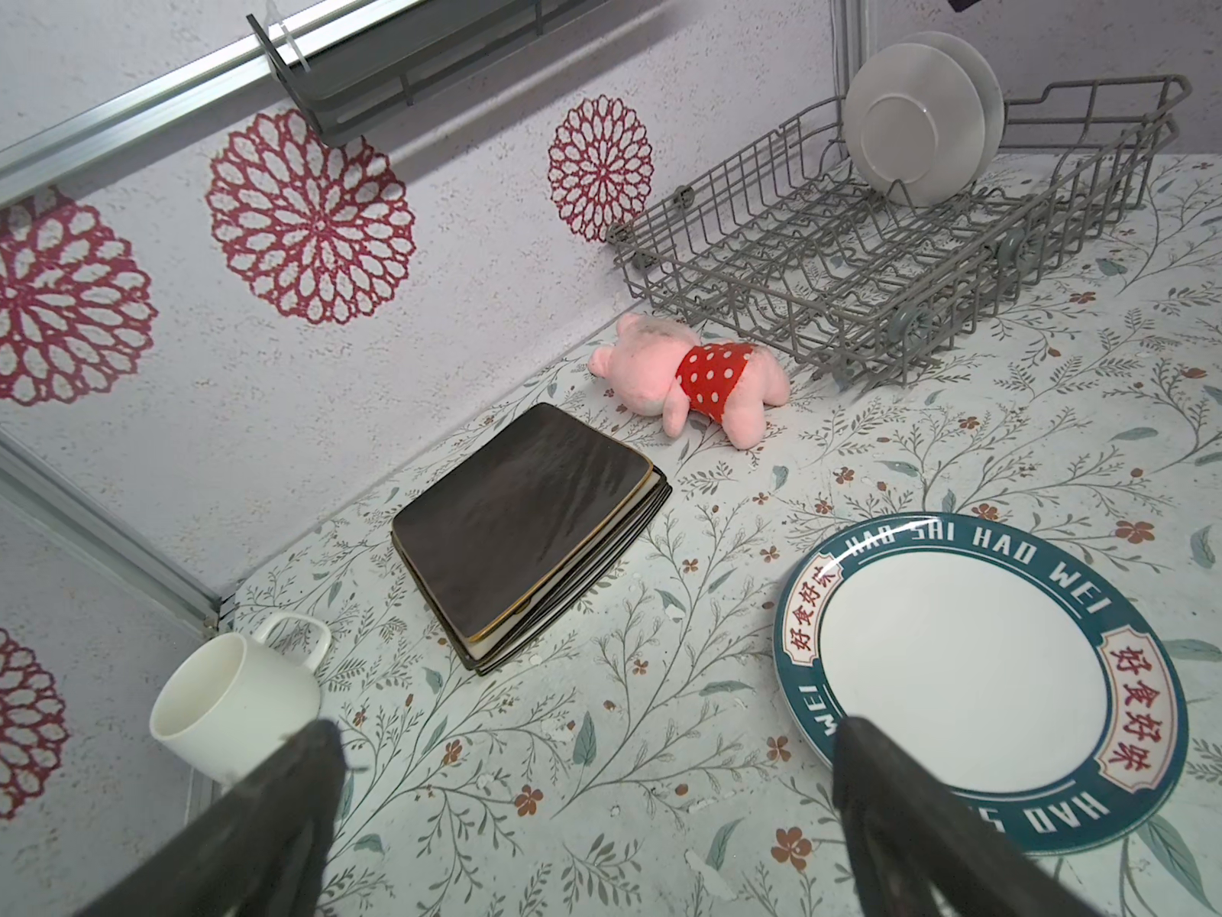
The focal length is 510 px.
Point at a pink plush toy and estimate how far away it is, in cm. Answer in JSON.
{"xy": [670, 374], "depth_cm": 51.2}
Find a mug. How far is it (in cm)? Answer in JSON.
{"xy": [237, 698], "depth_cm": 38.9}
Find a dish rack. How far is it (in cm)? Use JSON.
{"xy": [838, 275], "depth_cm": 62.4}
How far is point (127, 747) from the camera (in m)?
0.48
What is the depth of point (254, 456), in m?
0.64
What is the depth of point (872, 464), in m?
0.42
